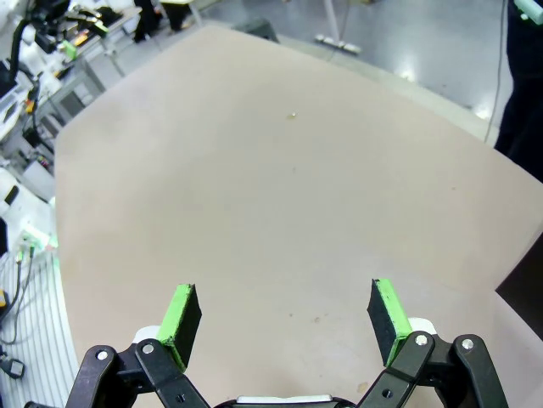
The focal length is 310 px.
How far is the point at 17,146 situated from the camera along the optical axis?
1.76m

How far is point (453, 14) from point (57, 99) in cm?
354.0

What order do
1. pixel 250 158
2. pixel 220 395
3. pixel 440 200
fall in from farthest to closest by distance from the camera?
pixel 250 158 > pixel 440 200 > pixel 220 395

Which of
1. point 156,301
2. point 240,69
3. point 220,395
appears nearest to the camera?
point 220,395

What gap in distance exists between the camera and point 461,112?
5.065ft

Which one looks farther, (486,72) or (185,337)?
(486,72)

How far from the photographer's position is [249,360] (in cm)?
27.9

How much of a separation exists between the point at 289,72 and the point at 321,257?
37.3 centimetres

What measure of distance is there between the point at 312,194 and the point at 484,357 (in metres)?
0.30

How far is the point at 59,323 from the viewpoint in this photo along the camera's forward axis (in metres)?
0.56

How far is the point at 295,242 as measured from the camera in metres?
0.34

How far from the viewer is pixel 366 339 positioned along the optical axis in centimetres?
25.9

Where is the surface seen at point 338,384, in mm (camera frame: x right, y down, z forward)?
(60, 155, 243)

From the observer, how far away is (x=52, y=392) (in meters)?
0.47

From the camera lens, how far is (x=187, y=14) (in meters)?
3.42

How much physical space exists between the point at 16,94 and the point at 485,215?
332.7cm

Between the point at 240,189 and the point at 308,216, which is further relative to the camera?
the point at 240,189

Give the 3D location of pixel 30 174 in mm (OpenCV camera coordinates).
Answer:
(-1838, -280, 1849)

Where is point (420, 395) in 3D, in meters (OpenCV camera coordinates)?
(0.130, 0.161, 0.214)

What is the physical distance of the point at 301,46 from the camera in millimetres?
2416

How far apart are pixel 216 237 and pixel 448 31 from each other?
113.35 inches

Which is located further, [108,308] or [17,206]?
[17,206]

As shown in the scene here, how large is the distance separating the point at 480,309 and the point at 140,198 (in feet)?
1.57
